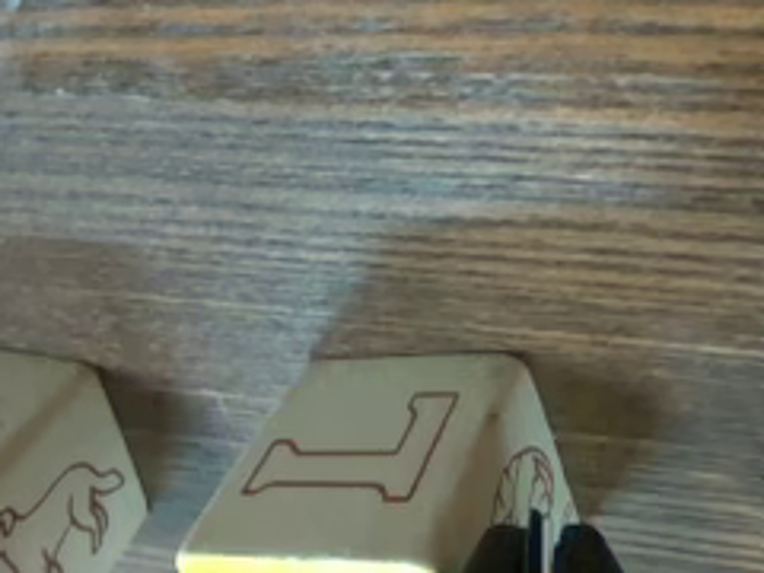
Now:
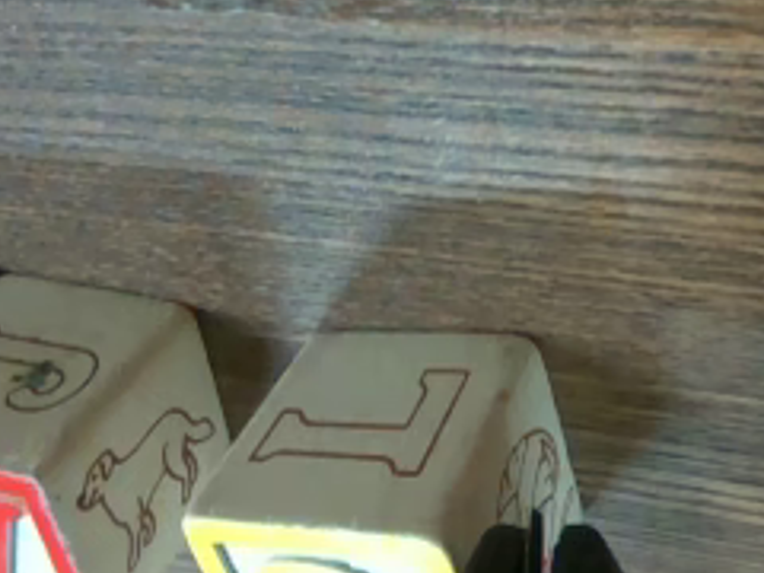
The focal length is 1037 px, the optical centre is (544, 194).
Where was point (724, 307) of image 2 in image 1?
[573, 353]
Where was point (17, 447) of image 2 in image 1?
out of view
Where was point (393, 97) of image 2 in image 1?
[253, 169]
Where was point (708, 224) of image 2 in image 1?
[549, 278]
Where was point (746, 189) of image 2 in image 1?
[579, 245]
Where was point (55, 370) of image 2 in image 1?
out of view
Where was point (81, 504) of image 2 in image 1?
out of view
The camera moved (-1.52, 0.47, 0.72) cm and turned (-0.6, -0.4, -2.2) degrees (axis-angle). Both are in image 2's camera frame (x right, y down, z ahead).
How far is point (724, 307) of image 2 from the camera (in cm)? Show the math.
Match in image 1: (573, 353)
Lens distortion: small
Corrected for the turn = (573, 353) rotated by (0.6, 0.4, 2.2) degrees = (574, 343)
Parallax in x = 574 − 724 = -150 px
Pixels from centre = 574 − 544 = 30 px
Depth = (focal length × move right − pixels from centre × move ahead) ÷ parallax = (1037 × (-1.52) − 30 × 0.72) ÷ (-150) = (-1576.24 − 21.6) ÷ (-150) = -1597.84 ÷ (-150) = 10.7 cm
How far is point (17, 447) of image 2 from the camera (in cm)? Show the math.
Match in image 1: out of view, so can't triangulate
Estimated depth ≈ 10.8 cm
